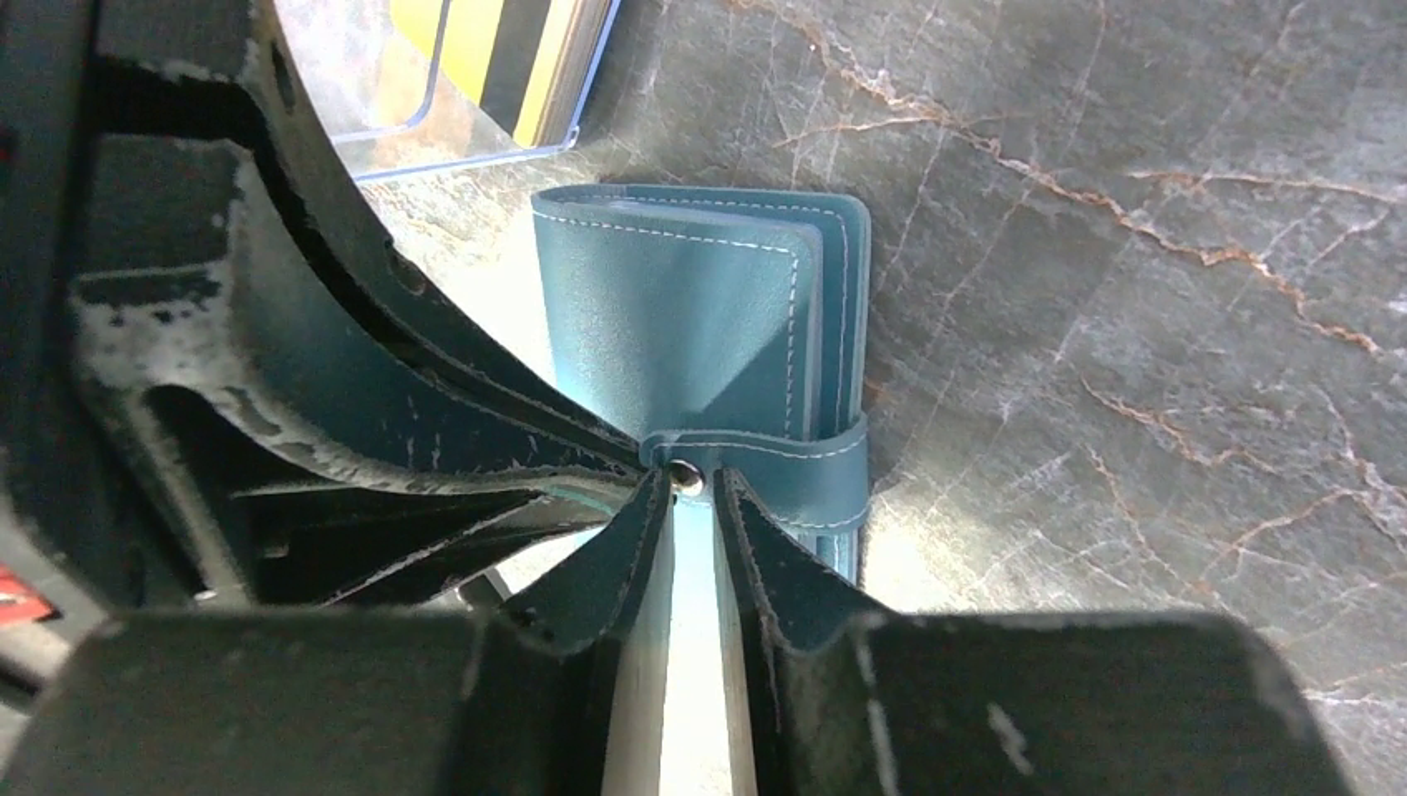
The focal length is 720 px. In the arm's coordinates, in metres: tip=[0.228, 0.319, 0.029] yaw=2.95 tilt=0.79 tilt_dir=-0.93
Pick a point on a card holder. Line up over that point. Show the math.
Card holder: at (697, 315)
Spot straight below the gripper: (753, 444)
Offset right in the image ~ -0.002 m
Offset up in the image ~ 0.034 m
Image right, in the arm's axes = (cos(yaw), sin(yaw)) = (cos(2.95), sin(2.95)) = (-0.982, 0.190)
Image up, in the arm's axes = (-sin(yaw), cos(yaw)) = (-0.190, -0.982)
Move = offset right * image right + offset up * image up = -0.002 * (-0.982, 0.190) + 0.034 * (-0.190, -0.982) = (-0.004, -0.034) m
Target = tip + move = (0.228, 0.319) + (-0.004, -0.034) = (0.224, 0.285) m
Length of the move = sqrt((-0.004)**2 + (-0.034)**2) = 0.034 m
Lined up before moving (within 0.02 m)? 0.034 >= 0.02, so no
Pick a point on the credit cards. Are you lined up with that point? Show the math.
Credit cards: at (498, 50)
Spot straight below the gripper: (753, 444)
Offset right in the image ~ -0.059 m
Offset up in the image ~ 0.084 m
Image right, in the arm's axes = (cos(yaw), sin(yaw)) = (cos(2.95), sin(2.95)) = (-0.982, 0.190)
Image up, in the arm's axes = (-sin(yaw), cos(yaw)) = (-0.190, -0.982)
Move = offset right * image right + offset up * image up = -0.059 * (-0.982, 0.190) + 0.084 * (-0.190, -0.982) = (0.042, -0.094) m
Target = tip + move = (0.228, 0.319) + (0.042, -0.094) = (0.270, 0.225) m
Length of the move = sqrt(0.042**2 + (-0.094)**2) = 0.103 m
Lined up (within 0.02 m)? 0.103 >= 0.02, so no
